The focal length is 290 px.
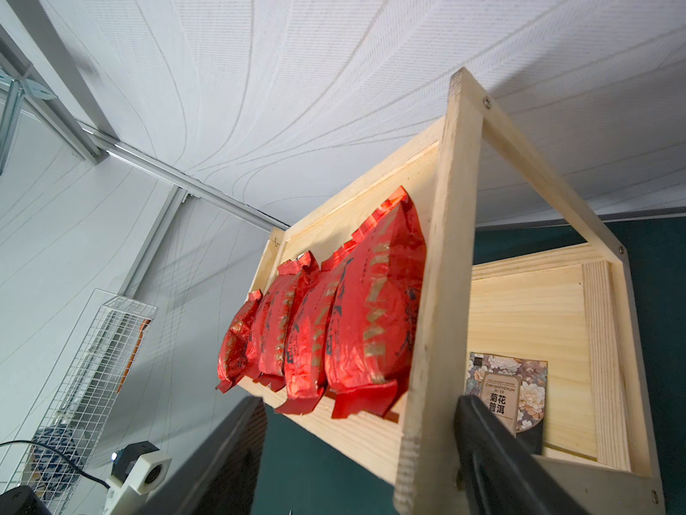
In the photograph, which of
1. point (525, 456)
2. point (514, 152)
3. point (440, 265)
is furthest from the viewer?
point (514, 152)

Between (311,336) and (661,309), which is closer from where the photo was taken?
(311,336)

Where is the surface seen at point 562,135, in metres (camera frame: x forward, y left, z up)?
(0.227, -0.179, 0.092)

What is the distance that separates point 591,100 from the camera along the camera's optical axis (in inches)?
7.59

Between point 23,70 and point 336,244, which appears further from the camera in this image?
point 23,70

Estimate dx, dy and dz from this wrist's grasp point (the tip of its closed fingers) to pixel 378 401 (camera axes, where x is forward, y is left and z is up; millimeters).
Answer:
(12, -10, -1)

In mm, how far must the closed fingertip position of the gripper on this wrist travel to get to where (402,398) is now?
21

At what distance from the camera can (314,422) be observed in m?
0.164

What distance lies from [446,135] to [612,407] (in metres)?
0.221

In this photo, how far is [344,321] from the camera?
0.127 metres

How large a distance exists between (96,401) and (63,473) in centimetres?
12.6

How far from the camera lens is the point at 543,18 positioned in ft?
0.533

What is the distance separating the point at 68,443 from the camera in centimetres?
61.2

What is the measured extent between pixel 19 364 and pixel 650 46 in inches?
39.78

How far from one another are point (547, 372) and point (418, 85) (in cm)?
25.4

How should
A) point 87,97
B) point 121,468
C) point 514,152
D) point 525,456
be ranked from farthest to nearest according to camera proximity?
1. point 87,97
2. point 121,468
3. point 514,152
4. point 525,456

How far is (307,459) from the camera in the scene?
0.508 meters

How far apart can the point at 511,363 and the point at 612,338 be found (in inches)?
3.24

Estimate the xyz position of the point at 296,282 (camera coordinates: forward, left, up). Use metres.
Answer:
(0.216, 0.034, -0.017)

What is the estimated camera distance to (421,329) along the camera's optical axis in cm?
9.8

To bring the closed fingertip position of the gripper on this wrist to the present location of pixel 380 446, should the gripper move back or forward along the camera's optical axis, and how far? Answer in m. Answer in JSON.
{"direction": "forward", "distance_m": 0.020}

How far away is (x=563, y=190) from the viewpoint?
17.1cm

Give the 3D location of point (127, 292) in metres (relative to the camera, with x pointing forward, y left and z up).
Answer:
(0.696, 0.508, -0.075)

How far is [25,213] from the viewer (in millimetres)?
623

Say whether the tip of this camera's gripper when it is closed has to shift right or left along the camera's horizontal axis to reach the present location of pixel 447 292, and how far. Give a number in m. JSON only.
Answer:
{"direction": "right", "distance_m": 0.034}

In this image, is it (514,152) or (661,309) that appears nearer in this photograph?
(514,152)

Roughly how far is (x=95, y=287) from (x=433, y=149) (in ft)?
2.637
